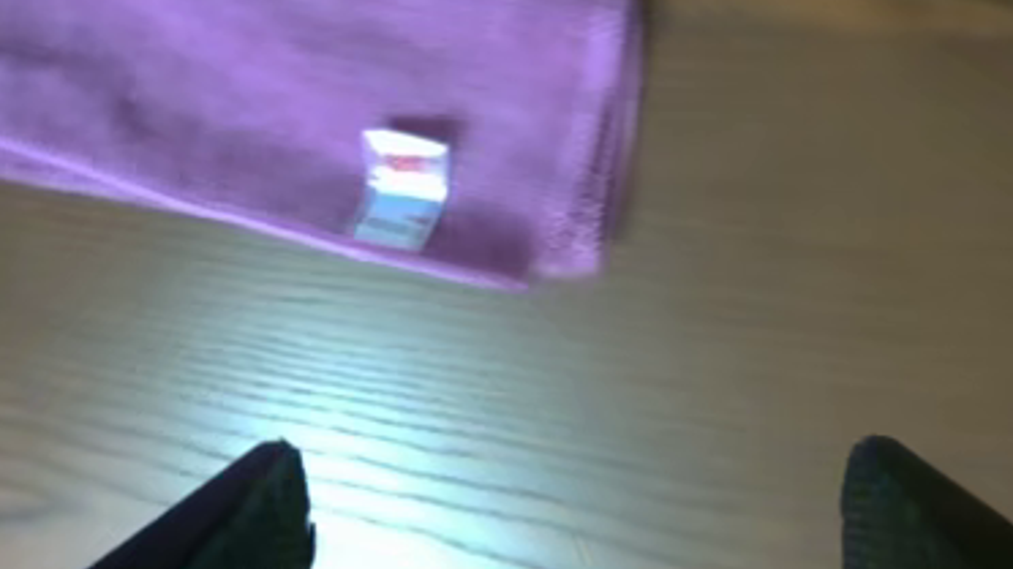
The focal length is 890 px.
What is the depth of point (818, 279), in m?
0.265
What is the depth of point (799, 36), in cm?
26.2
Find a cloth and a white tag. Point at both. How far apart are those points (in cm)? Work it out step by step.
Cloth: pixel (121, 25), depth ≈ 28.7 cm
White tag: pixel (404, 159), depth ≈ 27.8 cm
Difference in the image plane ≈ 10.4 cm
Depth difference = 28.7 − 27.8 = 0.9 cm
Distance = √(difference in the image plane² + depth difference²) = √(10.4² + 0.9²) = 10.4 cm
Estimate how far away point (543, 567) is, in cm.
28.0
